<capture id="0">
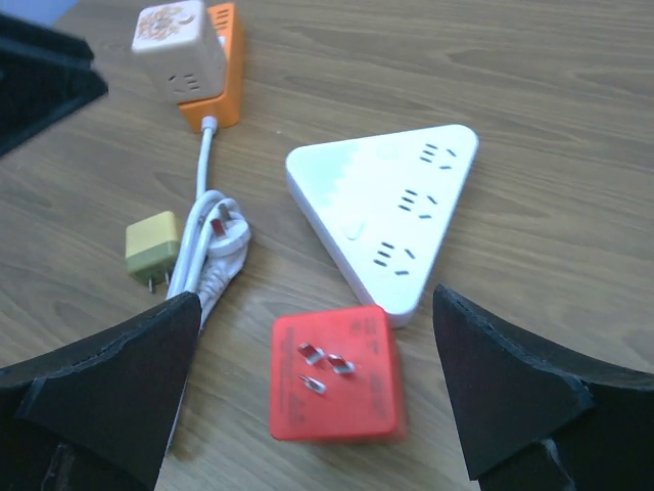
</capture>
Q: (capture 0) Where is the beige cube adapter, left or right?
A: left
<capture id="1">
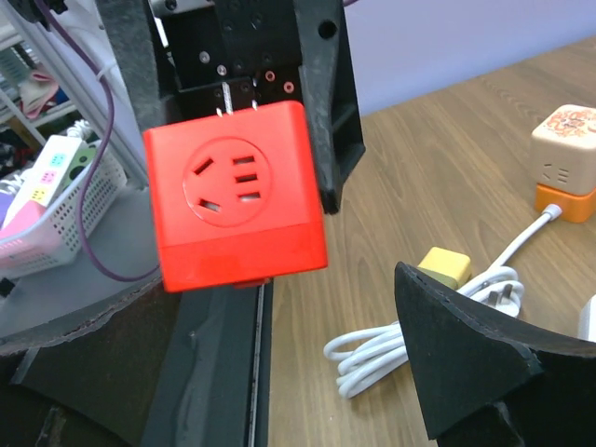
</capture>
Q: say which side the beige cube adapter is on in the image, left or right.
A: right
